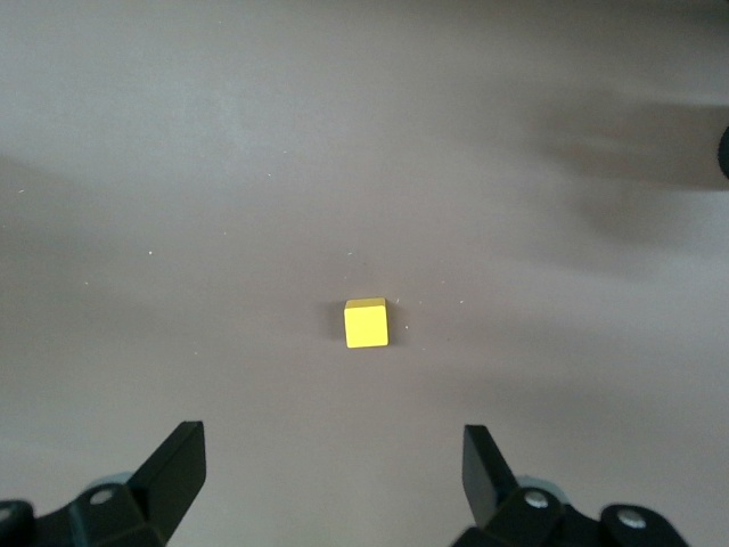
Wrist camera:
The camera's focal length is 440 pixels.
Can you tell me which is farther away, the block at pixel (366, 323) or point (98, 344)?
point (98, 344)

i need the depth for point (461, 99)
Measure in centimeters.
approx. 52.7 centimeters

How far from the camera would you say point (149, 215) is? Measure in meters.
approx. 0.575 meters

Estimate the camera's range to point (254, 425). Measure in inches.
approx. 24.2 inches

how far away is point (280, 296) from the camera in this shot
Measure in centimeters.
approx. 58.1 centimeters

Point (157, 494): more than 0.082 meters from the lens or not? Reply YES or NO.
YES

